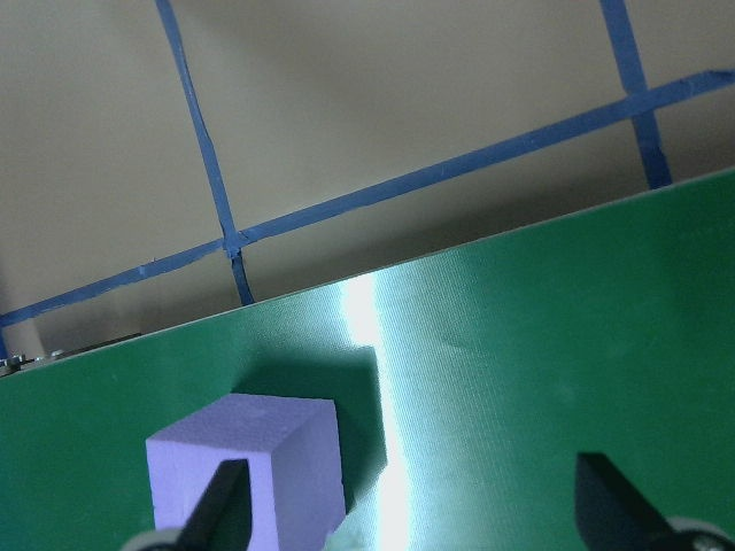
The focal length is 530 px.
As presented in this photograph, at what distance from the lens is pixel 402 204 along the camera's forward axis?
30.1cm

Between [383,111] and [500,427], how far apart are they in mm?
180

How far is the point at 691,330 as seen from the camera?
197 millimetres

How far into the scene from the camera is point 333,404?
0.251 metres

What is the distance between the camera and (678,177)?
0.251 metres

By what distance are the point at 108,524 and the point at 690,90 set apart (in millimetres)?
383

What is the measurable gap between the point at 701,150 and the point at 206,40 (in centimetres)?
28.7

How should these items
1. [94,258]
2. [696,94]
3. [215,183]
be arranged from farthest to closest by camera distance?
[94,258], [215,183], [696,94]

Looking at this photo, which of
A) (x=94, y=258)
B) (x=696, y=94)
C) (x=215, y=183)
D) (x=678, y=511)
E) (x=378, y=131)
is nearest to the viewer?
(x=678, y=511)

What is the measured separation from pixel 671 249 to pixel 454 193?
12.0 centimetres

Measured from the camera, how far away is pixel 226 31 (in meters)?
0.329

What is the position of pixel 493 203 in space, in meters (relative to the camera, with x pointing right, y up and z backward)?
(0.064, 0.038, -0.283)

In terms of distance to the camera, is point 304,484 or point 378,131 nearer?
point 304,484

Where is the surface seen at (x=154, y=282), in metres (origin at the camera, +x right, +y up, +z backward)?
(-0.152, -0.006, -0.371)

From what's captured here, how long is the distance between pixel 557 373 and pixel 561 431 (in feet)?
0.078

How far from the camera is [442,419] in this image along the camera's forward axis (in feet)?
0.767

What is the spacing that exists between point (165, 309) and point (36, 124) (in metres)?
0.175

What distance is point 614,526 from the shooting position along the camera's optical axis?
122mm

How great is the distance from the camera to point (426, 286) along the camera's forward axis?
229mm

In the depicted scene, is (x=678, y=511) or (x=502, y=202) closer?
(x=678, y=511)

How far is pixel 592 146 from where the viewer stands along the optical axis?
26.3cm

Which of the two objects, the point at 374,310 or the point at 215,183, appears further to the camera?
the point at 215,183

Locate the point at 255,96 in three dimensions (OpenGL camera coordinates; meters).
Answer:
(-0.072, 0.109, -0.327)
